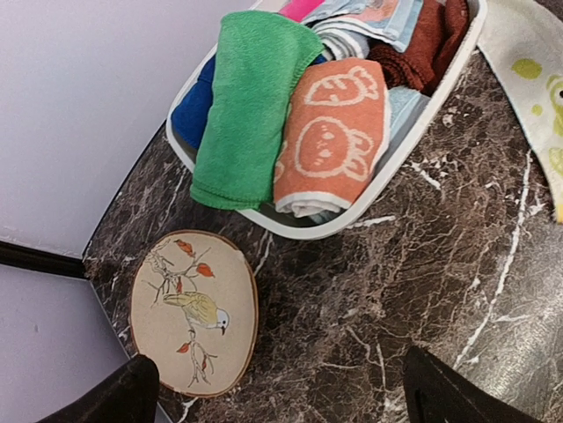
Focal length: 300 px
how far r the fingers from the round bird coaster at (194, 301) Close to 10.5 inches.
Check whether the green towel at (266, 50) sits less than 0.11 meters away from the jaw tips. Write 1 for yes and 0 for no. 0
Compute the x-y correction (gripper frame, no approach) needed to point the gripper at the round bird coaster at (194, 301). The gripper should go 3.8 inches to the left and 5.7 inches down.
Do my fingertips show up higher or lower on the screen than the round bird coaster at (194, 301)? The fingertips are lower in the picture.
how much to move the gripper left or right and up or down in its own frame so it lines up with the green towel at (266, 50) The alignment correction needed for the green towel at (266, 50) in the gripper frame is 0.4 inches to the left and 4.6 inches up.
